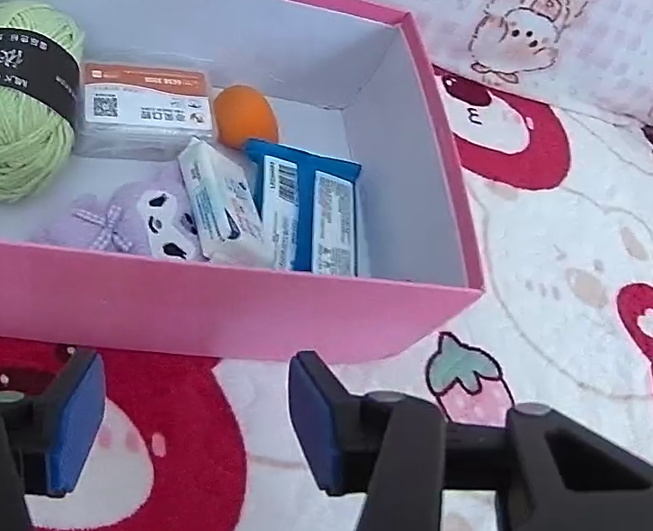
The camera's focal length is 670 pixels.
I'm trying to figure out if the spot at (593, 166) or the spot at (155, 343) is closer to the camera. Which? spot at (155, 343)
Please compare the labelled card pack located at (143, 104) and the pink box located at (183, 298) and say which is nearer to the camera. pink box
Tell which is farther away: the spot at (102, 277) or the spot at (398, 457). spot at (102, 277)
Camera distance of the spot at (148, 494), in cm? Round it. 32
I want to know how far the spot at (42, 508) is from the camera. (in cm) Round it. 29
